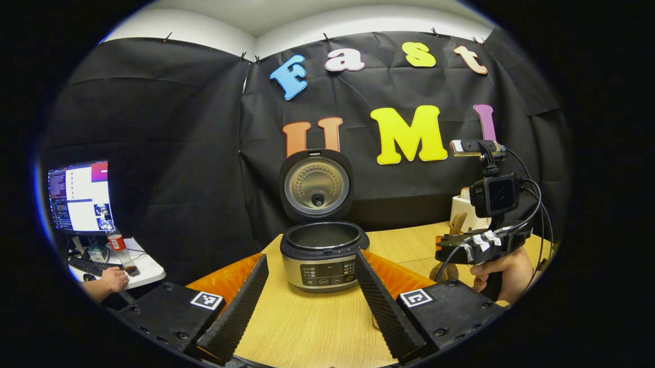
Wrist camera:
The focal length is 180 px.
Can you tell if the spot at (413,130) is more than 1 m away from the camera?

nope

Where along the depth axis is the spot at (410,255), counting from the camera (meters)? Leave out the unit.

0.499

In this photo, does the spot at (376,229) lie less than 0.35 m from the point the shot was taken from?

nope

